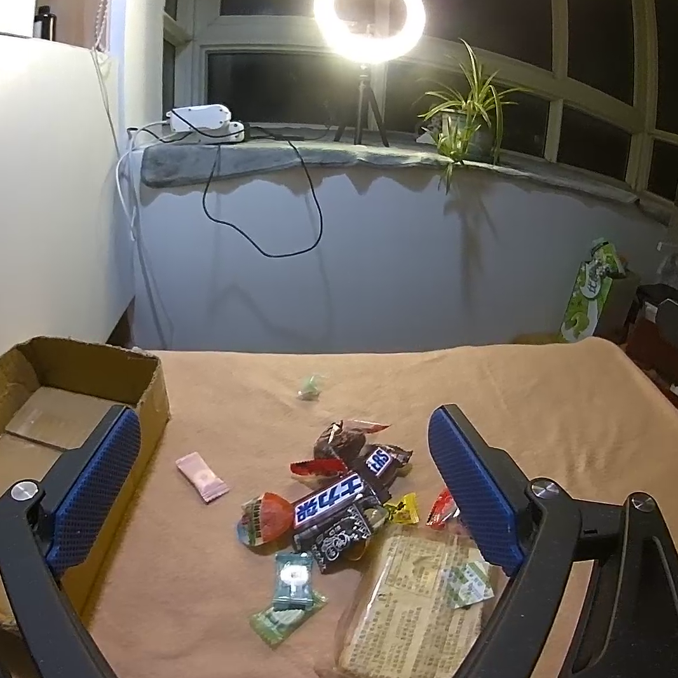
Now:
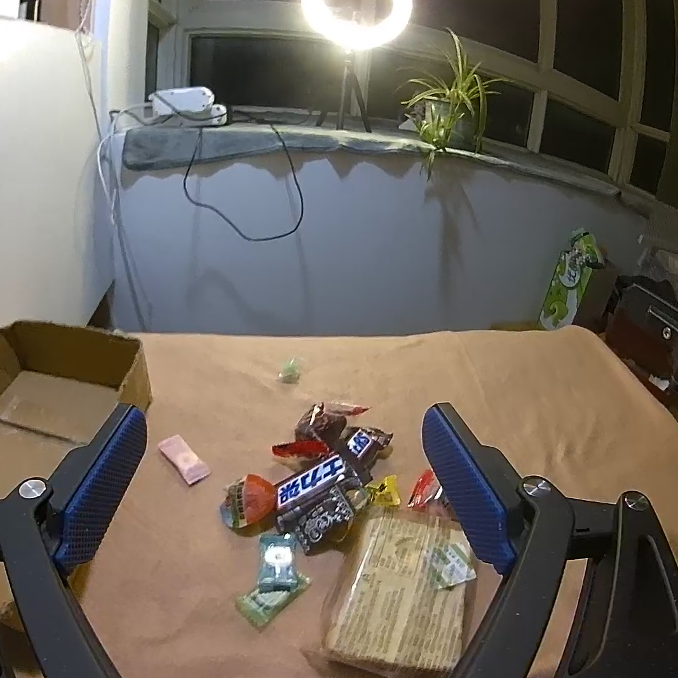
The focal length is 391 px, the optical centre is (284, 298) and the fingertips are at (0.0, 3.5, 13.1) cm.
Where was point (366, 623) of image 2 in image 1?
[381, 643]
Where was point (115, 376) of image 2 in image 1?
[134, 393]
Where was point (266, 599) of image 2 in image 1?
[281, 617]
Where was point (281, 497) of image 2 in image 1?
[299, 515]
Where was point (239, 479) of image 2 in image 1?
[256, 497]
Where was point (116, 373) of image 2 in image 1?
[135, 390]
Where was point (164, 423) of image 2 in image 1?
[183, 440]
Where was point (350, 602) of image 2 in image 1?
[365, 621]
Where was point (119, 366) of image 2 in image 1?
[138, 383]
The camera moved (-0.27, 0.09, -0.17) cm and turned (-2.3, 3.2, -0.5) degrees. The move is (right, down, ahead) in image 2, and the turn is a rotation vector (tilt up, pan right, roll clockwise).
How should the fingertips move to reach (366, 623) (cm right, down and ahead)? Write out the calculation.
In image 1: (381, 643)
Lens distortion: too large to triangulate
Depth by eye ≈ 15.1 cm
Right of the camera ≈ 4.4 cm
Down from the camera ≈ 17.4 cm
From the fingertips = (right, down, depth) − fingertips = (4.4, 17.4, 15.1) − (0.0, 3.5, 13.1) = (4.4, 13.9, 2.0) cm
If I closed now, would that point be between the fingertips? no
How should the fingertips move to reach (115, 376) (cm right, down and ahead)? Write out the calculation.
In image 1: (134, 393)
Lens distortion: too large to triangulate
Depth by eye ≈ 34.1 cm
Right of the camera ≈ -16.0 cm
Down from the camera ≈ 7.4 cm
From the fingertips = (right, down, depth) − fingertips = (-16.0, 7.4, 34.1) − (0.0, 3.5, 13.1) = (-16.0, 3.9, 21.0) cm
If I closed now, would that point be between the fingertips? no
